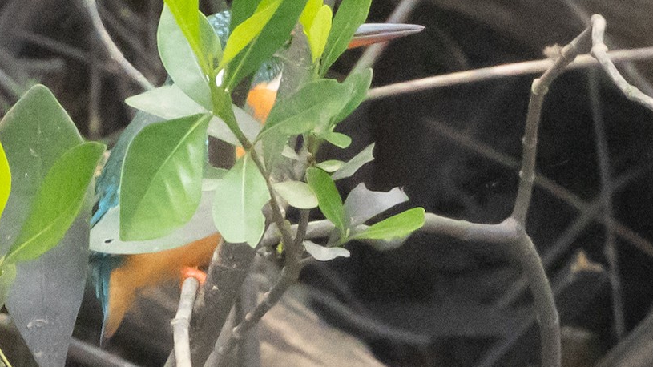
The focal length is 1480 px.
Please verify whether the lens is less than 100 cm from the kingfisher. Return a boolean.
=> true
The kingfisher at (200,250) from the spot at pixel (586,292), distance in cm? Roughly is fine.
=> Estimated: 29 cm.
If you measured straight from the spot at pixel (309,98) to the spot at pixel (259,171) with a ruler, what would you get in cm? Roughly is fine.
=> approx 2 cm
